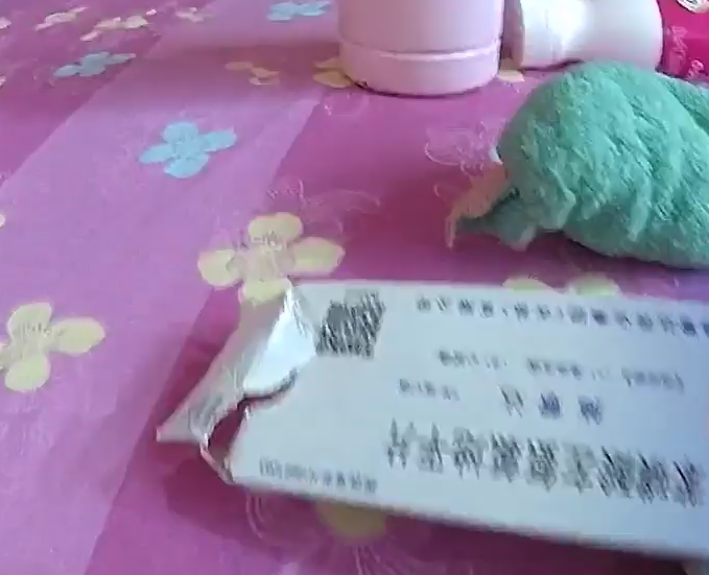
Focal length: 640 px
Say which is nearer to the lens: the spot at (655, 223) or the spot at (261, 426).
The spot at (261, 426).

Say which is nearer to the lens: the spot at (527, 86) or the spot at (674, 250).
The spot at (674, 250).

Say which is nearer to the lens: the spot at (361, 380) or the spot at (156, 261).
The spot at (361, 380).

How far does the camera sit from the spot at (311, 45)? Roughly is fine.
31 centimeters.

I'm wondering how far the spot at (527, 86) is from the spot at (311, 45). Roughly is fine.
11 centimeters.

